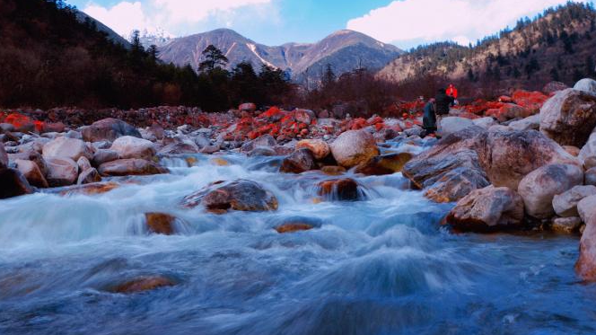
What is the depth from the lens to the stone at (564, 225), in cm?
476.6
